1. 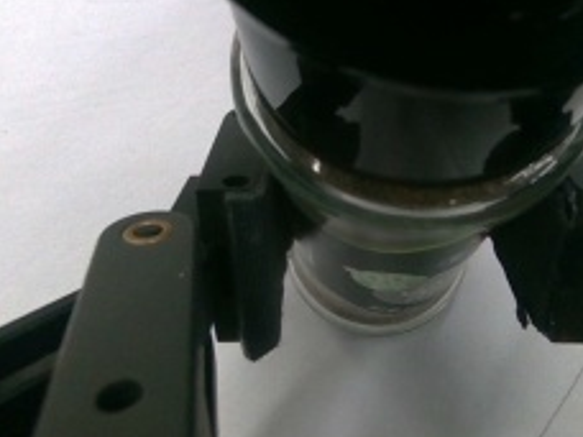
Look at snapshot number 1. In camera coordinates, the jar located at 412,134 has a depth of 4.2 cm.
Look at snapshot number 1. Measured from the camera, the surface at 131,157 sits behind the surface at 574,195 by 8.9 cm.
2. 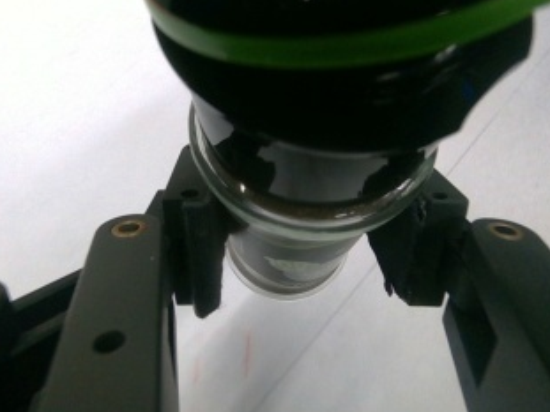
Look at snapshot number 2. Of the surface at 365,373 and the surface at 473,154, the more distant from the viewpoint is the surface at 473,154.
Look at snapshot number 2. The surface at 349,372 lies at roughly 17.6 cm from the camera.
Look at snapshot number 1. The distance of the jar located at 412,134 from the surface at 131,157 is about 11.8 cm.
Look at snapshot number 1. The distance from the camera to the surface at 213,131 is 14.9 cm.
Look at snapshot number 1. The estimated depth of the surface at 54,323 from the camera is 5.9 cm.
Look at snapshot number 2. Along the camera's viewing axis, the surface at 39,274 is 18.3 cm out.
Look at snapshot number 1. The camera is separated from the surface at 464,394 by 12.0 cm.
